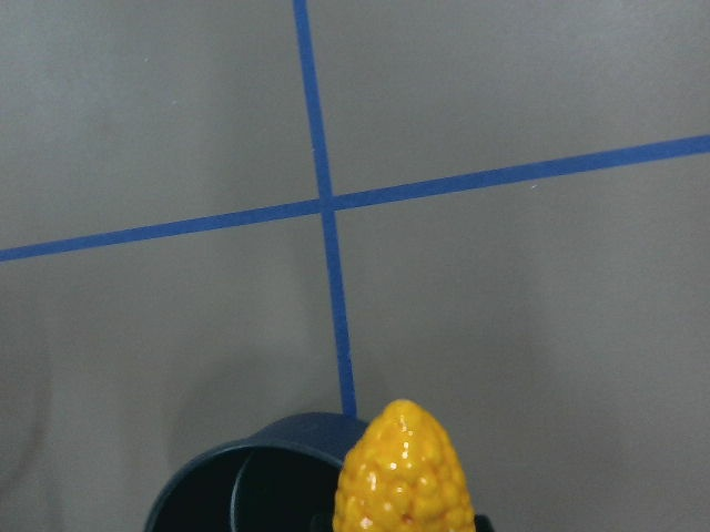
Q: Depth reading at pixel x=346, y=267? Measure in m.
A: 0.346 m
Q: Depth reading at pixel x=701, y=489? Measure in m.
A: 0.283 m
Q: Depth reading at pixel x=421, y=380? Measure in m.
A: 0.330 m
Q: Depth reading at pixel x=250, y=90? Measure in m.
A: 0.369 m
